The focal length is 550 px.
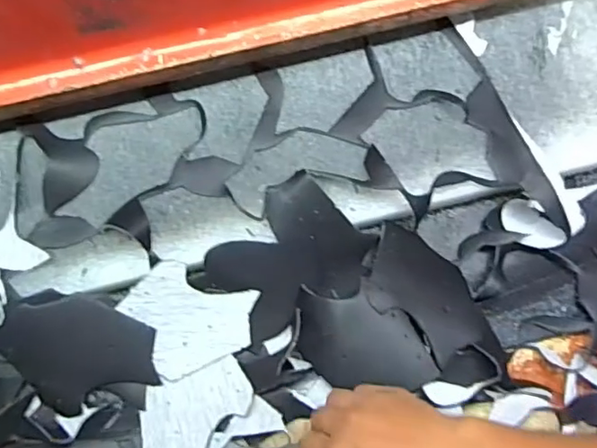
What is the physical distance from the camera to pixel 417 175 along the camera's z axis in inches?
20.70

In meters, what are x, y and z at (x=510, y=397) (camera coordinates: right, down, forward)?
(0.178, 0.145, 0.465)

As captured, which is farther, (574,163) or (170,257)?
(574,163)

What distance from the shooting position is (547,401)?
46.2cm

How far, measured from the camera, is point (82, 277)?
480mm

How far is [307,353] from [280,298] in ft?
0.184

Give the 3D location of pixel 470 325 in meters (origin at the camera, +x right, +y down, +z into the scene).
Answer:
(0.152, 0.090, 0.491)

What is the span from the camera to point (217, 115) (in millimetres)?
524

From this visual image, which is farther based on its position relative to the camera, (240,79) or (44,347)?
(240,79)

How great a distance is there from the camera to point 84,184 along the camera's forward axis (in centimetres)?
50.2

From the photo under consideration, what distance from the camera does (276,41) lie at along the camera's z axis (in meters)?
0.493

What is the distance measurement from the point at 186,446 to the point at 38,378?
14.2 cm

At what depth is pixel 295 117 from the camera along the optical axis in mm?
531

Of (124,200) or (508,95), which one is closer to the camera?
(124,200)

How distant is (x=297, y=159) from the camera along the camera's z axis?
517 mm

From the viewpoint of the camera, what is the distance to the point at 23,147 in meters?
0.497

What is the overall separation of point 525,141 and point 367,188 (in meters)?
0.165

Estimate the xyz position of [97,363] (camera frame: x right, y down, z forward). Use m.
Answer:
(-0.174, 0.121, 0.479)

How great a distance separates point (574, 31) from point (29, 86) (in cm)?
52.3

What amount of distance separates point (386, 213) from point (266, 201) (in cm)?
11.1

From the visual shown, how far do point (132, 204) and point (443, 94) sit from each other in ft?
1.026
